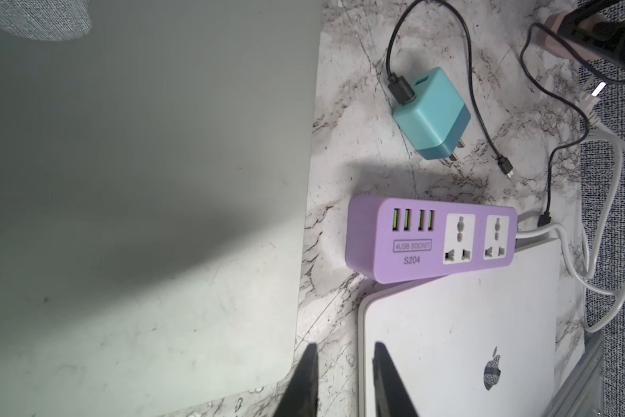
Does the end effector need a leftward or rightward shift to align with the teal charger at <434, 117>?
right
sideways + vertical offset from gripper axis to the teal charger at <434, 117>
6.3cm right, 5.6cm up
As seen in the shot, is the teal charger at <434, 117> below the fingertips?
no
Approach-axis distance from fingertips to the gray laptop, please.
about 4.1cm
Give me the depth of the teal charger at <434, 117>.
about 17.7cm
